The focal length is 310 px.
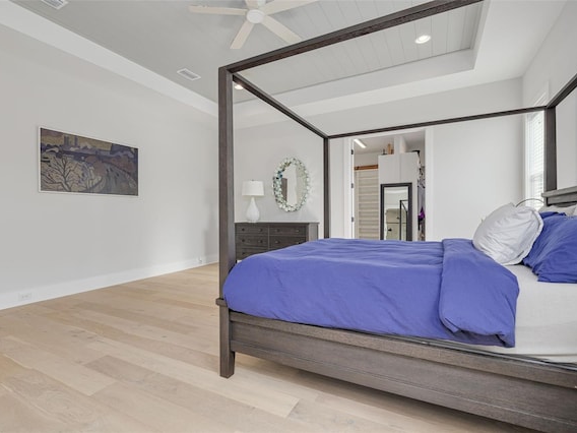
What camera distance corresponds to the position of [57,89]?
3.44 m

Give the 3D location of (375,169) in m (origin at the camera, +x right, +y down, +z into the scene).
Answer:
(2.07, -1.14, 7.47)

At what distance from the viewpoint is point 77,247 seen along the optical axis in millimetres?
3641

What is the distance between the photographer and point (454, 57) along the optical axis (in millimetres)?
3698

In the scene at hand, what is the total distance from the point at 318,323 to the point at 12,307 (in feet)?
11.0

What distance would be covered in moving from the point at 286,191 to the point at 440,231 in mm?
2487

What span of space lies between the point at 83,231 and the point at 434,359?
400cm

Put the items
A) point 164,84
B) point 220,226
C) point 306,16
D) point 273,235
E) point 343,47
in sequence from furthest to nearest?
point 273,235
point 164,84
point 343,47
point 306,16
point 220,226

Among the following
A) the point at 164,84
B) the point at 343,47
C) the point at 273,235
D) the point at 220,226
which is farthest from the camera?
the point at 273,235

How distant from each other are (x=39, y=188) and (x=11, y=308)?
1.27 meters

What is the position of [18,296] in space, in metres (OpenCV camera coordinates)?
(-2.83, 0.84, 3.08)

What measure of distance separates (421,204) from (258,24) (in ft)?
15.0

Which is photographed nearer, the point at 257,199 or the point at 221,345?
the point at 221,345

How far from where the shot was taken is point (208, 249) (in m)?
5.80

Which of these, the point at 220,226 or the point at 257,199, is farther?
the point at 257,199

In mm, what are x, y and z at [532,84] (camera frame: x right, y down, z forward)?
(2548, -1377, 3334)

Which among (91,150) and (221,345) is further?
(91,150)

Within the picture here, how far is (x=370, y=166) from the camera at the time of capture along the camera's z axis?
7644 millimetres

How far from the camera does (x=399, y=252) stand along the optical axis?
6.55 ft

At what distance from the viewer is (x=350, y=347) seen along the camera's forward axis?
58.3 inches

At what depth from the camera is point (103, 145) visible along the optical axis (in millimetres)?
3906

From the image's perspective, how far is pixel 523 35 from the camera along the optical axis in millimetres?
2810

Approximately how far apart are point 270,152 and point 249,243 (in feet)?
5.63
